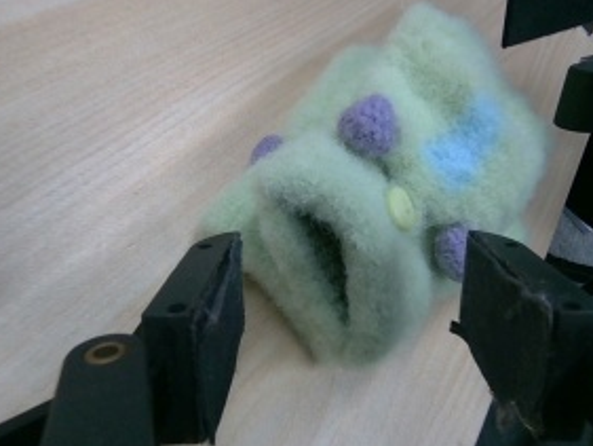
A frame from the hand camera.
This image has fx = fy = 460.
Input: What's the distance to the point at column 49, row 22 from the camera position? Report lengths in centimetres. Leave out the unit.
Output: 13.7
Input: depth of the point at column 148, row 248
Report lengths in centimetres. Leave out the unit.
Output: 12.3
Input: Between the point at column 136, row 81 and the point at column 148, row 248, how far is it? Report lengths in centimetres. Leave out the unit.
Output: 5.4
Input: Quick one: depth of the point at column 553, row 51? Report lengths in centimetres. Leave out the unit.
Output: 29.4
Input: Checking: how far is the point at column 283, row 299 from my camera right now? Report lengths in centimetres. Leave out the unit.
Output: 12.8
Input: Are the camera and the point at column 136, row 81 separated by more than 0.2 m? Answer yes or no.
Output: no
